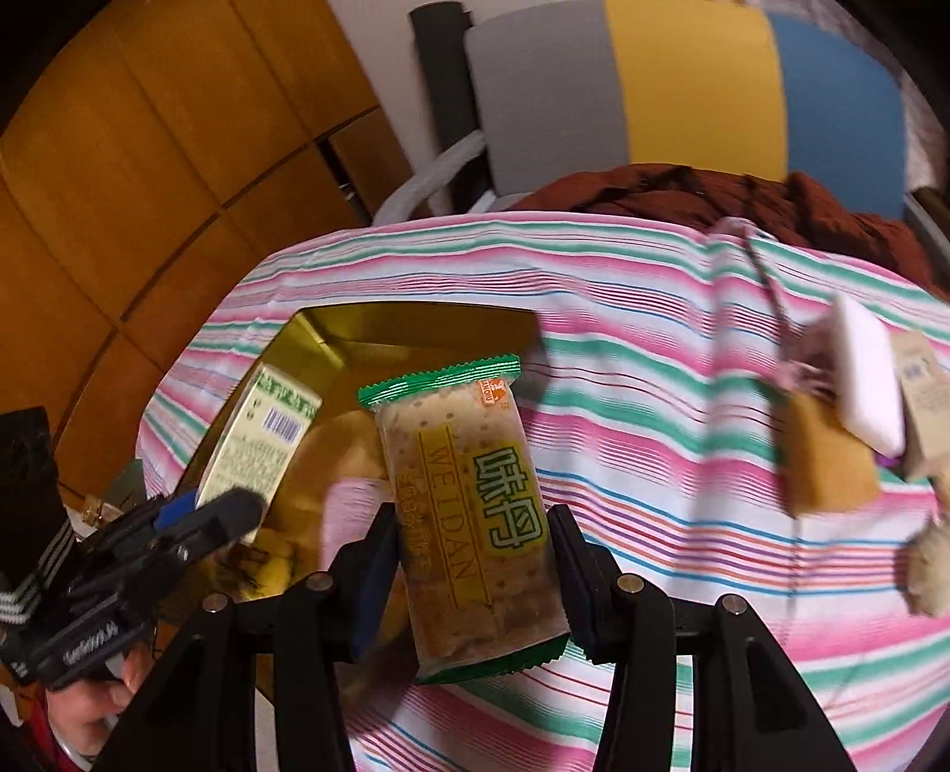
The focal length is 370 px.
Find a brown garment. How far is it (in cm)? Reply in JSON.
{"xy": [697, 205], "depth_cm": 41.7}
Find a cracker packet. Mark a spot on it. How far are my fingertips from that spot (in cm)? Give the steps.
Where the fingertips would meet: pixel (476, 517), depth ≈ 12.9 cm
Cracker packet: pixel (486, 612), depth ≈ 9.0 cm
Ahead = object depth − fingertip depth = 9.0 − 12.9 = -3.9 cm
Right of the fingertips ≈ 0.3 cm
Down from the fingertips ≈ 1.7 cm
Total distance = √(ahead² + right² + down²) = √((-3.9)² + 0.3² + 1.7²) = 4.3 cm
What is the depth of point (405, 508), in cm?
10.8
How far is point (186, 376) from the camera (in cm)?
50.6
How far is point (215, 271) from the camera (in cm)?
69.5
